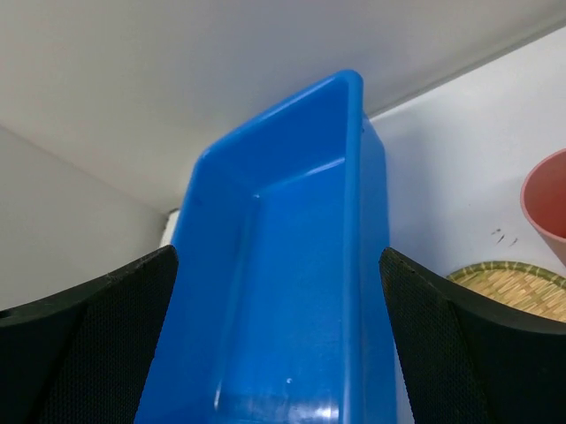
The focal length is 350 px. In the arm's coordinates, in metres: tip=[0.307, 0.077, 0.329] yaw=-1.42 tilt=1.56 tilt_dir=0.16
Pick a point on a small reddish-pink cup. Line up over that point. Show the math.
Small reddish-pink cup: at (543, 193)
Spot straight below the gripper: (492, 387)
Error right in the picture ~ 0.112 m
Error up in the picture ~ 0.119 m
Picture right, in the arm's axes = (cos(yaw), sin(yaw)) = (cos(-1.42), sin(-1.42)) = (0.150, -0.989)
Picture up, in the arm's axes = (-sin(yaw), cos(yaw)) = (0.989, 0.150)
Move = error right * picture right + error up * picture up = 0.112 * (0.150, -0.989) + 0.119 * (0.989, 0.150) = (0.134, -0.093) m
Goal = tip + move = (0.307, 0.077) + (0.134, -0.093) = (0.441, -0.016) m
Distance to move = sqrt(0.134**2 + (-0.093)**2) = 0.163 m
Lined up already (within 0.02 m)? 0.163 >= 0.02, so no
